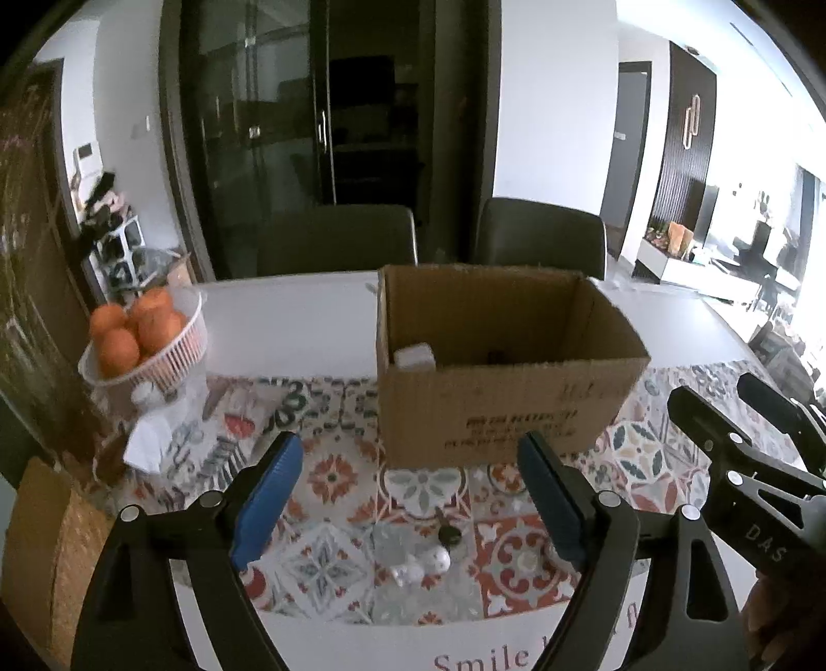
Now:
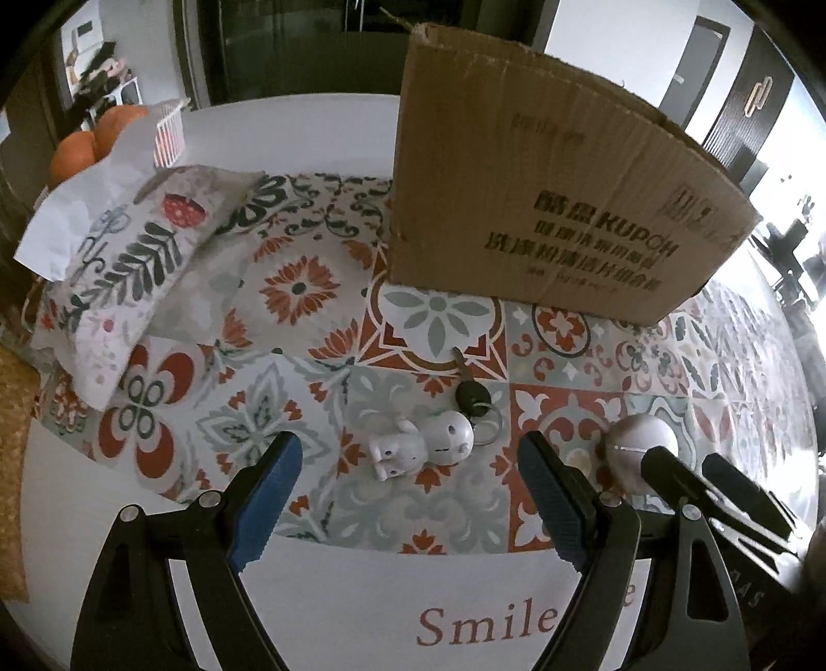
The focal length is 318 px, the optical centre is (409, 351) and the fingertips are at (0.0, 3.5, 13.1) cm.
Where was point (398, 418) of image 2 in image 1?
[405, 553]
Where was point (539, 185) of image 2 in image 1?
[465, 416]
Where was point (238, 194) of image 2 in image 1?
[273, 406]
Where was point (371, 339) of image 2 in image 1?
[383, 508]
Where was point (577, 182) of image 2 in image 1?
[489, 408]
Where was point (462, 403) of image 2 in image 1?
[443, 539]
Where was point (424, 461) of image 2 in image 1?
[423, 574]
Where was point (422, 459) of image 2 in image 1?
[421, 573]
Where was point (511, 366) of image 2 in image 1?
[474, 510]
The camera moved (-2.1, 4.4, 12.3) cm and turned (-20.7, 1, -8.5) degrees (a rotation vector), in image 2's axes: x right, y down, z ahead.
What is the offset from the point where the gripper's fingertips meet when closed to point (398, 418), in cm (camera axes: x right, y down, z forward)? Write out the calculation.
In image 1: (405, 553)
Lens distortion: too large to triangulate
Depth ≈ 14.7 cm
Right of the camera = (x - centre x) × depth / focal length = (398 - 409) × 14.7 / 318 = -0.5 cm
Down from the camera = (y - centre y) × depth / focal length = (418 - 351) × 14.7 / 318 = 3.1 cm
From the fingertips = (right, down, depth) - fingertips = (-0.5, 3.1, 14.7) - (0.0, 3.5, 13.1) = (-0.5, -0.4, 1.6) cm
Between the fingers? no
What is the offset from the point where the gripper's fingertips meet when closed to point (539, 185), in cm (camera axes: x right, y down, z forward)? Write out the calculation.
In image 1: (465, 416)
Lens distortion: too large to triangulate
Depth ≈ 12.3 cm
Right of the camera ≈ 6.0 cm
Down from the camera ≈ -7.6 cm
From the fingertips = (right, down, depth) - fingertips = (6.0, -7.6, 12.3) - (0.0, 3.5, 13.1) = (6.0, -11.1, -0.8) cm
Between the fingers? no
